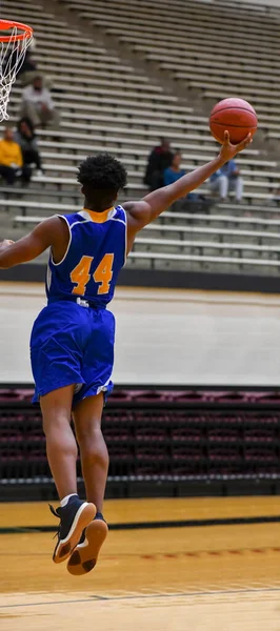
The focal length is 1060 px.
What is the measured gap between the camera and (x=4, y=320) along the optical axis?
1276 centimetres

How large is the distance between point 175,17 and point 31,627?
56.7 ft

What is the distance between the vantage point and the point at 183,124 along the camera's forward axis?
57.1ft

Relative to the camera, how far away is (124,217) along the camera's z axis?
5031 mm

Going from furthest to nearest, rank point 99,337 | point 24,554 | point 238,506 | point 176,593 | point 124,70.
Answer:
point 124,70, point 238,506, point 24,554, point 176,593, point 99,337

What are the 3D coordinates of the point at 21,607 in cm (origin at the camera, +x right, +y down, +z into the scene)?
(-61, 149, 545)

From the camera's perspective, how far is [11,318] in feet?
41.9

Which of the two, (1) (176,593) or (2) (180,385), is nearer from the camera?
(1) (176,593)

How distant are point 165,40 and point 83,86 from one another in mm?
3270

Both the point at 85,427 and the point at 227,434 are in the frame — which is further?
the point at 227,434

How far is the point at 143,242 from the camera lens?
13234 millimetres

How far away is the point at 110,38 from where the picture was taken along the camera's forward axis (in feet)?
62.4

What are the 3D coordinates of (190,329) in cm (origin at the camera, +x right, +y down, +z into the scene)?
(65, 18, 1377)

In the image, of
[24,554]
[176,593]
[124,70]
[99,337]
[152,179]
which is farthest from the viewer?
[124,70]

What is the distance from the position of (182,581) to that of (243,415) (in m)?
6.17

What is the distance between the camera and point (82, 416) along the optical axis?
500cm

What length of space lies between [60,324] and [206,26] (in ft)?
55.4

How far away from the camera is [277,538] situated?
29.5 feet

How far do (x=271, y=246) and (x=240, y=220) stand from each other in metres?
0.52

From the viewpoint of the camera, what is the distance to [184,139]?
17.0 meters

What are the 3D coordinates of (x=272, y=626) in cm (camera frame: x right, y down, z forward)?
(60, 142, 486)

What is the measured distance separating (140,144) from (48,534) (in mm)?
8377

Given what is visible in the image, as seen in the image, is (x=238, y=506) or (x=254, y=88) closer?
(x=238, y=506)
